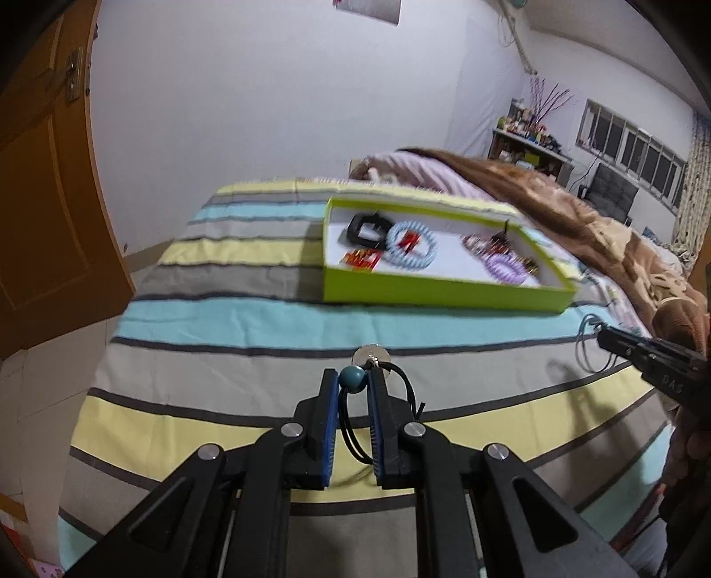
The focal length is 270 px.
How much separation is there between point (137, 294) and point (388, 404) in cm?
24.7

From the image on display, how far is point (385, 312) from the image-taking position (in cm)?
21.9

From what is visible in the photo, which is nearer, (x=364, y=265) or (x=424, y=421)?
(x=424, y=421)

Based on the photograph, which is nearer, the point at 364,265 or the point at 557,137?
the point at 364,265

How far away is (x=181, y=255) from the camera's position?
0.809 feet

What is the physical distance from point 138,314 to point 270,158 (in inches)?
45.76

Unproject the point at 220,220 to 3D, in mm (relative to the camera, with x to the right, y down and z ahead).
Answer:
(-167, -108, 309)

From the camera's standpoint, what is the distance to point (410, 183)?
0.658 metres

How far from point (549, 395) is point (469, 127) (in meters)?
2.184

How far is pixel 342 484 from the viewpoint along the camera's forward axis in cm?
12.2

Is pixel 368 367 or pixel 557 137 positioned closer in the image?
pixel 368 367

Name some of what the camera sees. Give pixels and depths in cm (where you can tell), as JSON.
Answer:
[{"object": "teal bead", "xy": [353, 378], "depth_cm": 11.4}, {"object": "silver disc pendant", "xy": [370, 355], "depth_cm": 13.6}, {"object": "black bangle", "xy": [364, 229]}, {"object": "wooden door", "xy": [45, 200]}]

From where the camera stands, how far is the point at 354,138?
4.116 ft

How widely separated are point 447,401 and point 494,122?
101.24 inches

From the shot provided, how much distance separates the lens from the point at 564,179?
1639mm

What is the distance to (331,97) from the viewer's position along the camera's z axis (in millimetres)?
1033

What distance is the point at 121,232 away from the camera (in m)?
0.868

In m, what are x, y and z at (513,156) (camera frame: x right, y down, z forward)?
(1.460, -1.347, 1.883)
